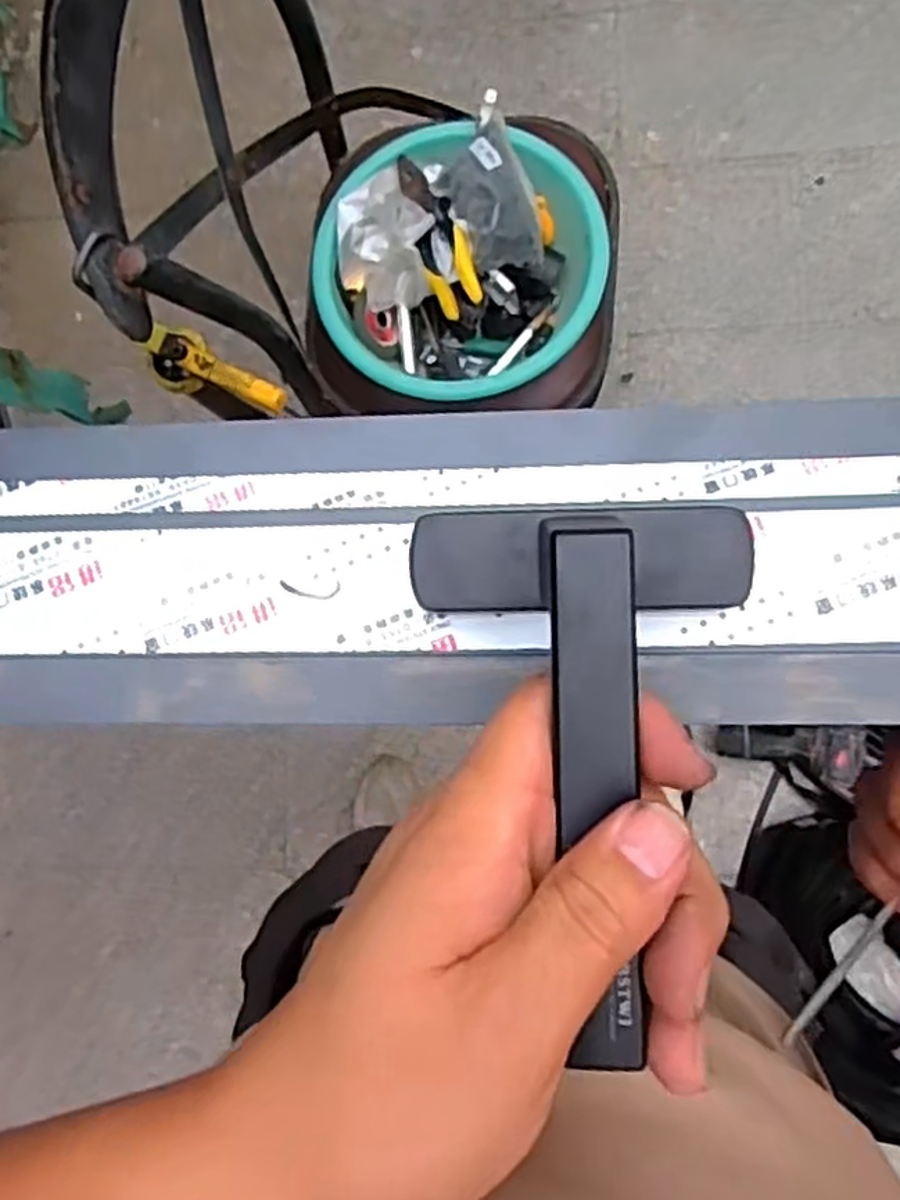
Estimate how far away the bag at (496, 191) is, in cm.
100.1
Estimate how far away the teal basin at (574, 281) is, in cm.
103.1
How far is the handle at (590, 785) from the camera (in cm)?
24.6
